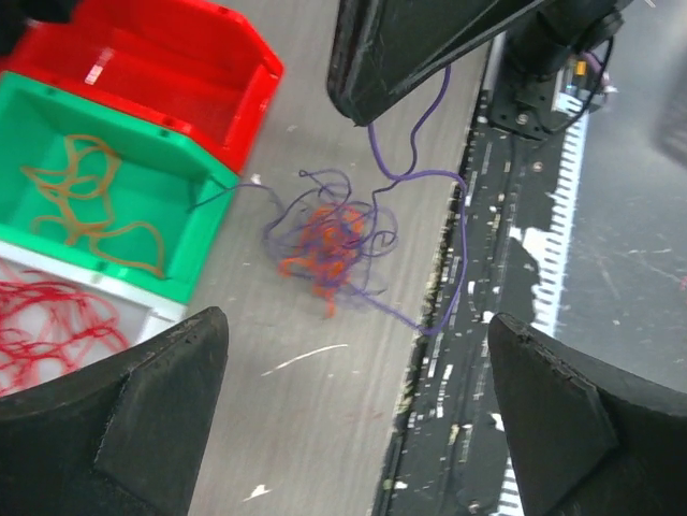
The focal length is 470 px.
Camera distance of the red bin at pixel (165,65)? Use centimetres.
Approximately 46.0 cm

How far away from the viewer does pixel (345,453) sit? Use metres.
Approximately 0.413 m

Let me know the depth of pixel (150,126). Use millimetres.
Approximately 366 mm

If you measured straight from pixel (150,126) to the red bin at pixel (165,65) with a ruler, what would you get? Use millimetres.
Approximately 130 mm

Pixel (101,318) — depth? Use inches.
Approximately 15.8 in

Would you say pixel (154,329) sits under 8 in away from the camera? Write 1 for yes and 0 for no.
0

